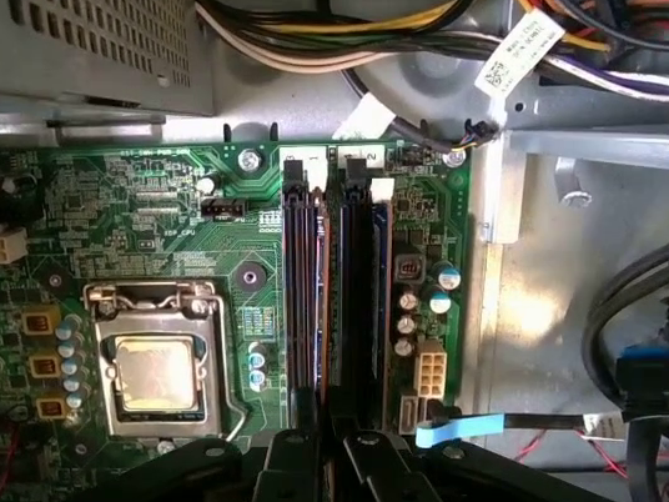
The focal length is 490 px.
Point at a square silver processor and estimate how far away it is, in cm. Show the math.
Pixel: (155, 366)
Edges: (119, 374), (195, 374)
Span in pixels = 195 - 119 = 76 px
True span ≈ 3.0 cm
Depth = focal length · true span / span in pixels = 490 · 3.0 / 76 = 19.3 cm
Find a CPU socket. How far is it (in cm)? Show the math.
Pixel: (161, 339)
Edges: (100, 371), (223, 349)
Span in pixels = √((223 - 100)² + (371 - 349)²) = 125 px
True span ≈ 4.9 cm
Depth = focal length · true span / span in pixels = 490 · 4.9 / 125 = 19.2 cm
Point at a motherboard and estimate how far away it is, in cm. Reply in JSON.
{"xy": [97, 307], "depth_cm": 18.9}
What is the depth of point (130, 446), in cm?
20.7
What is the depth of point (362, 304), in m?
0.17
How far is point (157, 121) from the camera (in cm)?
17.8
